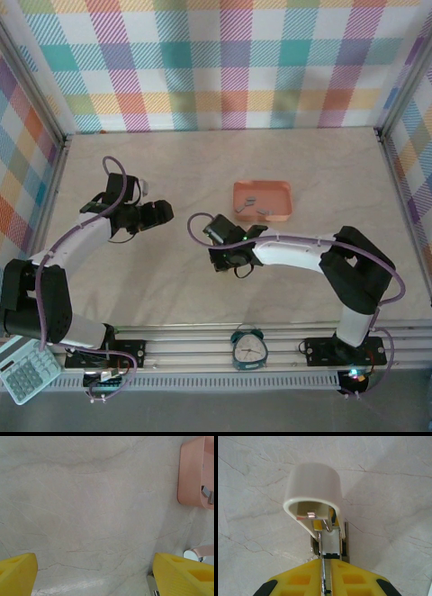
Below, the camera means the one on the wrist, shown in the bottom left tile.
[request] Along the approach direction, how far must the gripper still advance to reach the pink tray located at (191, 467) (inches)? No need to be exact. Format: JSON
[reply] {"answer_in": 7}
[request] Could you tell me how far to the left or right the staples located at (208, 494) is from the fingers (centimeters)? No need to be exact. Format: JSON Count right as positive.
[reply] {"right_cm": 24}
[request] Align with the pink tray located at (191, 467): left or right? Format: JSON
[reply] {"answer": "right"}
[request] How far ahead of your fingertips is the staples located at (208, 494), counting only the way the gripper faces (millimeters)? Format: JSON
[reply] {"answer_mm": 220}
